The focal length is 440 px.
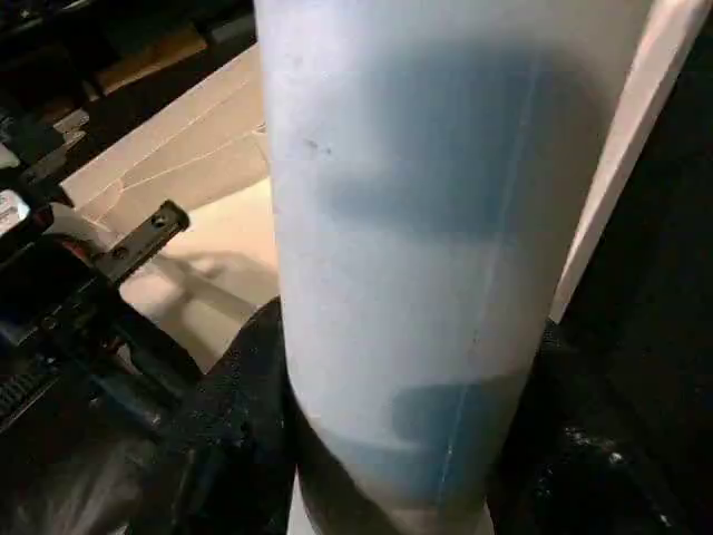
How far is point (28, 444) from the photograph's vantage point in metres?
0.217

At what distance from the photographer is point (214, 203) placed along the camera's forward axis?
14.92 inches

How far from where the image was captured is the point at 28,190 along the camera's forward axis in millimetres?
152

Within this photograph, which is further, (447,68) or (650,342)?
(650,342)

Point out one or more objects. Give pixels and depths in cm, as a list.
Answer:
- tube (447, 222): 5.0 cm

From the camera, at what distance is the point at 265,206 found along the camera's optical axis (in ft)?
1.166

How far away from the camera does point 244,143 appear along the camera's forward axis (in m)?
0.359

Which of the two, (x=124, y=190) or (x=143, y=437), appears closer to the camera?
(x=143, y=437)

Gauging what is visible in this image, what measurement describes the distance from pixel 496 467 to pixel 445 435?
0.020 metres

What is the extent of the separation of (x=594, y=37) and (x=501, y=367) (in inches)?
1.67

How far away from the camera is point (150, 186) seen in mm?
364

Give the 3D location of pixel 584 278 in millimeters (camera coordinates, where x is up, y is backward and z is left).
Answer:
(-3, -208, -108)

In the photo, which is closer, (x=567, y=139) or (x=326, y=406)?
(x=567, y=139)

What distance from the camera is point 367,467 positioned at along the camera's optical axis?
0.235 ft

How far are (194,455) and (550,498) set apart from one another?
0.174 feet

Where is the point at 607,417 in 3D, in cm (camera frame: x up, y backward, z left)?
(-2.2, -6.4, -3.7)

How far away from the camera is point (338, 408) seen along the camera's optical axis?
0.224 feet

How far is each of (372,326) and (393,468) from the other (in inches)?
1.10
